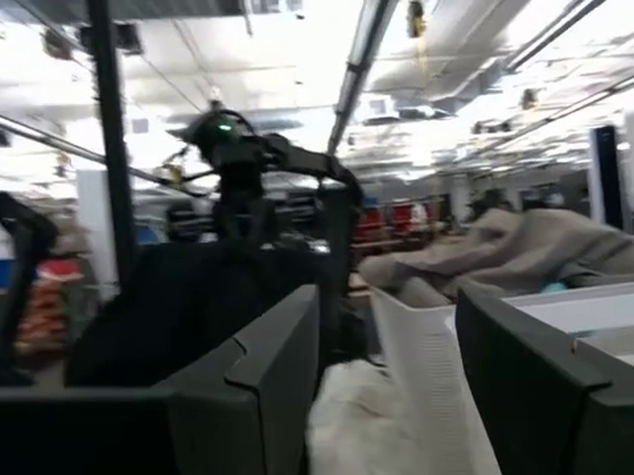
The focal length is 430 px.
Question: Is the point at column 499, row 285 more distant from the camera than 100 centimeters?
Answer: No

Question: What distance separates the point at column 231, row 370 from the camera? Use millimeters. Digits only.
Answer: 64

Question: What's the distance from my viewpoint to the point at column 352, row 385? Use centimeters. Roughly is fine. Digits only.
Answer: 74

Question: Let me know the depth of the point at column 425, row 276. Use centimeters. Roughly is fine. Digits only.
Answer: 53

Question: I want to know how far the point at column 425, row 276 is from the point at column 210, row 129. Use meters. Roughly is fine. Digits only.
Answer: 0.32

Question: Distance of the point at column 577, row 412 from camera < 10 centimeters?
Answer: Yes

